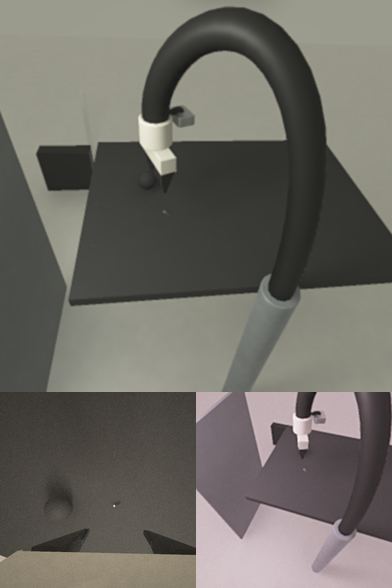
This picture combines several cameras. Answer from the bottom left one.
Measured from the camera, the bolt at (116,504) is 10.6 inches away.
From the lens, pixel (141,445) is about 10.3 inches away.
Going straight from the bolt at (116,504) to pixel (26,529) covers 8.9 inches.
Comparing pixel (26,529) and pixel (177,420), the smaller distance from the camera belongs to pixel (177,420).
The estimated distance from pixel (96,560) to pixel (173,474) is 10.7 inches.
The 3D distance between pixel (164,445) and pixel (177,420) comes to 2.6 inches.
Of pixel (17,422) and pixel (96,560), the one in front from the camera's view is pixel (96,560).
